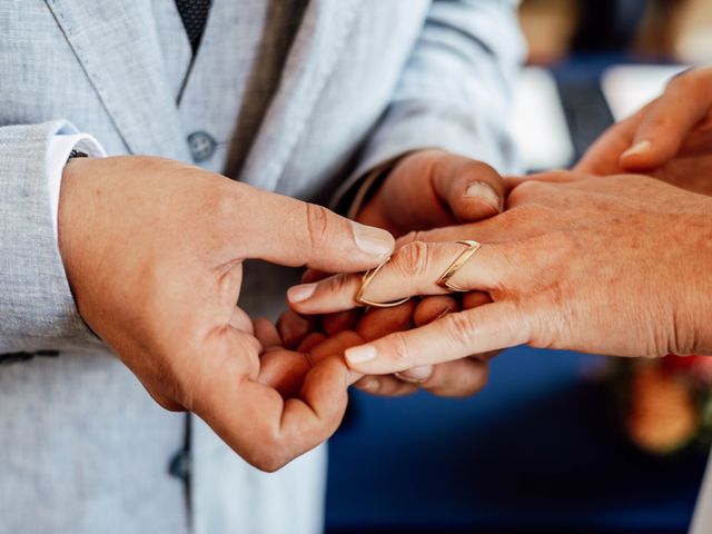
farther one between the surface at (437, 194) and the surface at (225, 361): surface at (437, 194)
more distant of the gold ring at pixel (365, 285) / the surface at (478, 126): surface at (478, 126)
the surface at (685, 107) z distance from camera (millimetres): 514
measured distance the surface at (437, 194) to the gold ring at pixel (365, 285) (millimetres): 81
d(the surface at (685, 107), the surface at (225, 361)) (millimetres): 269
